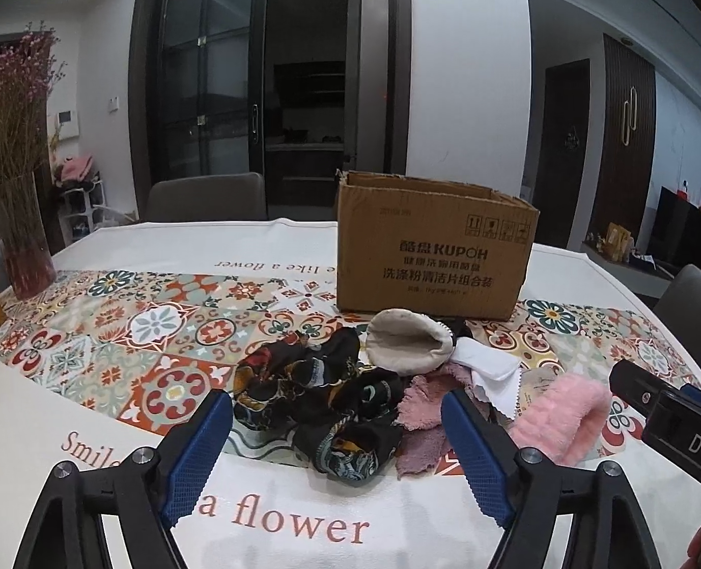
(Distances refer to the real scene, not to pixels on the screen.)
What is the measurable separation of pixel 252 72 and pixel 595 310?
5.610 ft

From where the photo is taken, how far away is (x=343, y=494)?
18.0cm

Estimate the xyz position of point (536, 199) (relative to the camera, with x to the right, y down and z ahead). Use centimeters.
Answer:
(216.0, -102.7, 308.3)

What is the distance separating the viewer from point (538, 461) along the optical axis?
6.4cm

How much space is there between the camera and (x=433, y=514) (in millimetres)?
165

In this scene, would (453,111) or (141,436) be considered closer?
(141,436)

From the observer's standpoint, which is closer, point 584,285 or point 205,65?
point 584,285

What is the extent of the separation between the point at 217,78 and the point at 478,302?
1.739 meters

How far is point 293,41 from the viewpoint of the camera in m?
2.555

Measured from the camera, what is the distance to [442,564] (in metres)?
0.131

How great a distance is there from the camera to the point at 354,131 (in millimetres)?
1570

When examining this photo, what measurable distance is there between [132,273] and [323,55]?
3.226 metres

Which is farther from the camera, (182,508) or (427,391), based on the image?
(427,391)

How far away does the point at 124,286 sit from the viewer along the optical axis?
43.0 centimetres

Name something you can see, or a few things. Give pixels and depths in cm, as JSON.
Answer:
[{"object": "cardboard box", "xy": [435, 247], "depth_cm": 33.6}]

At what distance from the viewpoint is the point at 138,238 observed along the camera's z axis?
643 mm

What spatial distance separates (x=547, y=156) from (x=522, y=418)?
367.9 centimetres

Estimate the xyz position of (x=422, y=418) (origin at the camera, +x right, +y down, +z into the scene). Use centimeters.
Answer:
(5.4, 9.7, 21.0)
